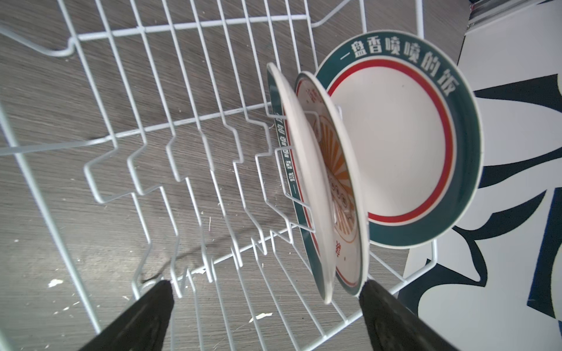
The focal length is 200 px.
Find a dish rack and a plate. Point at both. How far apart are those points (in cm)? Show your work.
Dish rack: pixel (284, 237), depth ≈ 27.3 cm
Plate: pixel (399, 89), depth ≈ 14.0 cm
Offset across the image ≈ 15.4 cm
Depth offset = 27.3 - 14.0 = 13.3 cm
Straight-line distance = √(offset across the image² + depth offset²) = √(15.4² + 13.3²) = 20.3 cm
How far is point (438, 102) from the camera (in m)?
0.125
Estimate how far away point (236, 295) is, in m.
0.263
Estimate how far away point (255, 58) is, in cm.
22.9
